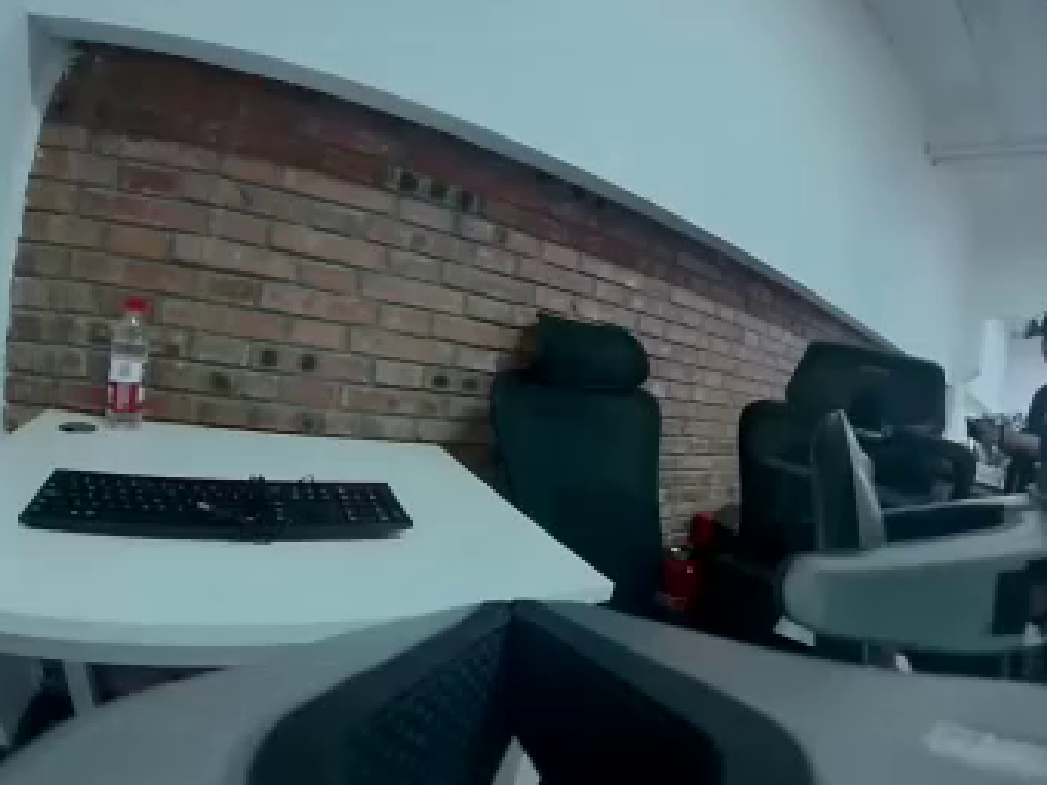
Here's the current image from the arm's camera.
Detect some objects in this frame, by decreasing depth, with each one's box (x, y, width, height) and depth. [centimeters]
1. black office chair: [699, 342, 277, 308], 105.4 cm
2. plastic bottle: [105, 299, 46, 129], 66.4 cm
3. black keyboard: [18, 468, 395, 74], 49.6 cm

